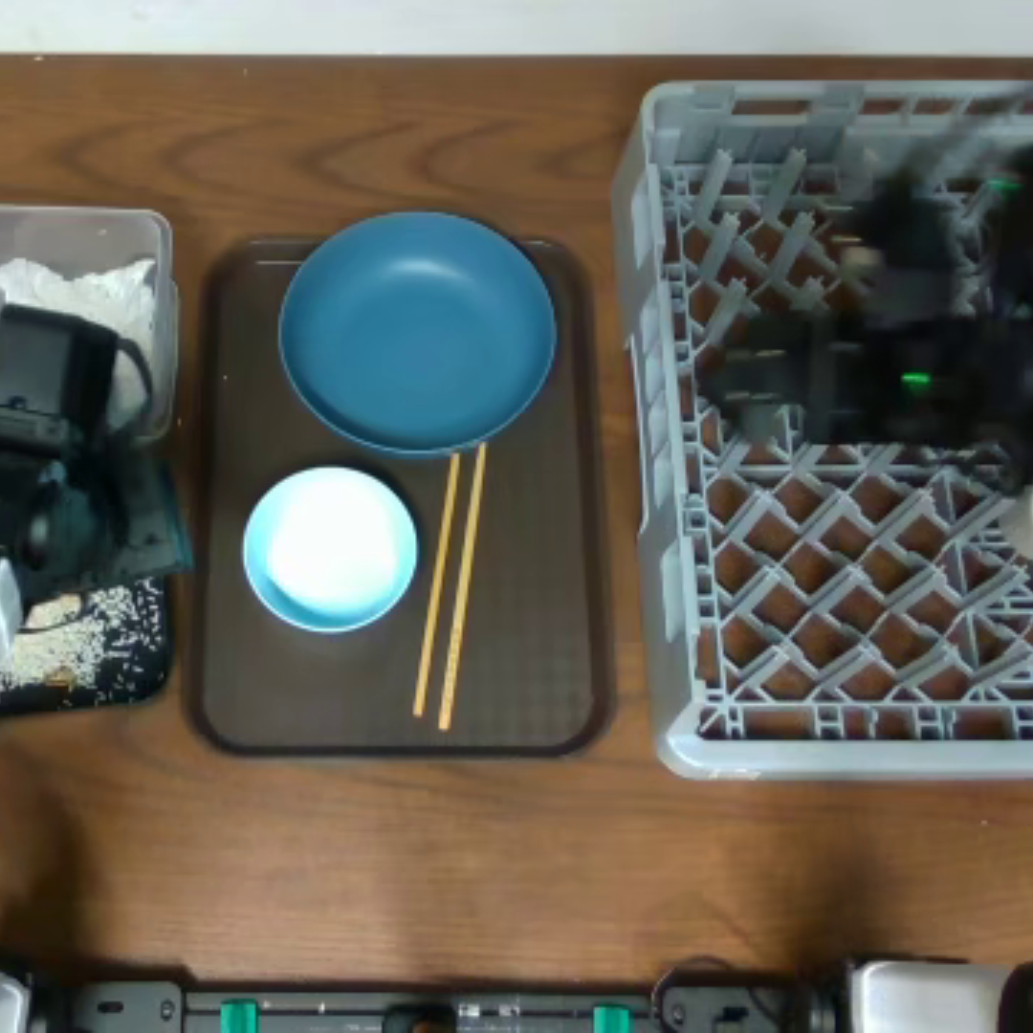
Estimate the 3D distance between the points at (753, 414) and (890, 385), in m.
0.07
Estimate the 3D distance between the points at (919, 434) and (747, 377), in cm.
8.4
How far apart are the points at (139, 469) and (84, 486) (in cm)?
5.7
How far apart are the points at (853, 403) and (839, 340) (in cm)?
3.3
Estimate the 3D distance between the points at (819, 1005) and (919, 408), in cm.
32.5
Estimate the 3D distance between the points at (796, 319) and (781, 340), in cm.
1.2
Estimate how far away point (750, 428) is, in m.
0.66
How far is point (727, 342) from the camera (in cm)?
67.7
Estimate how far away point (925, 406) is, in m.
0.60
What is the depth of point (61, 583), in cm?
71.3
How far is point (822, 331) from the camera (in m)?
0.63
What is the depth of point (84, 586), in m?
0.71
